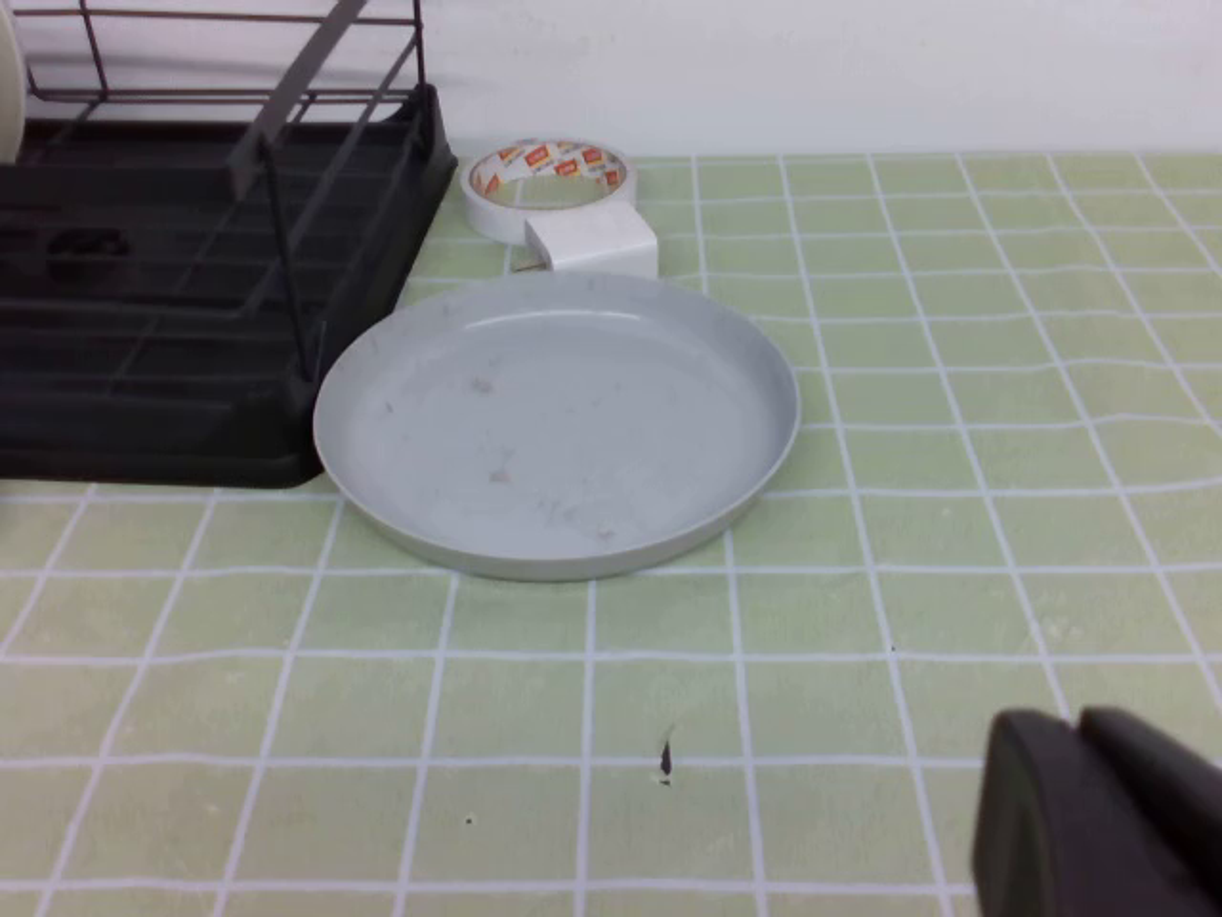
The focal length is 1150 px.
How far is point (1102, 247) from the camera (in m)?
0.584
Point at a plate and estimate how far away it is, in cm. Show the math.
Pixel: (541, 425)
Endpoints: (316, 426), (797, 426)
Apparent size = 797 − 316 = 481 px
Real size ≈ 18.9 cm
Depth = focal length × real size / apparent size = 1150 × 18.9 / 481 = 45.2 cm
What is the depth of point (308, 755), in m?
0.355
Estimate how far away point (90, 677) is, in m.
0.379
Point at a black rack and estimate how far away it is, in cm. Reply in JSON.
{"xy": [193, 266], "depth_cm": 55.2}
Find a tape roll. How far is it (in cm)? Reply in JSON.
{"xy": [520, 161], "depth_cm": 65.4}
